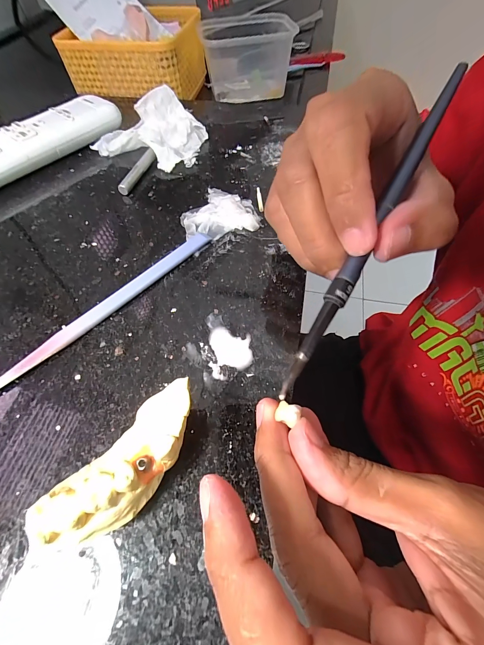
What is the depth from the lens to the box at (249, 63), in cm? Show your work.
Opposite edges: (199, 32), (298, 32)
Actual size parallel to the image plane ≈ 11.7 cm
Size in pixels = 298 - 199 = 99 px
Focal length ≈ 280 px
Distance from the camera = focal length × actual size / size in pixels = 280 × 11.7 / 99 = 33.1 cm
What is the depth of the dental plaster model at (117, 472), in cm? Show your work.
Opposite edges: (29, 543), (190, 395)
Actual size parallel to the image plane ≈ 8.0 cm
Size in pixels = √((190 - 29)² + (543 - 395)²) = 219 px
Distance from the camera = focal length × actual size / size in pixels = 280 × 8.0 / 219 = 10.2 cm
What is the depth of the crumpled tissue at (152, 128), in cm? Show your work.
Opposite edges: (100, 155), (170, 88)
Actual size parallel to the image plane ≈ 8.3 cm
Size in pixels = √((170 - 100)² + (155 - 88)²) = 97 px
Distance from the camera = focal length × actual size / size in pixels = 280 × 8.3 / 97 = 24.0 cm
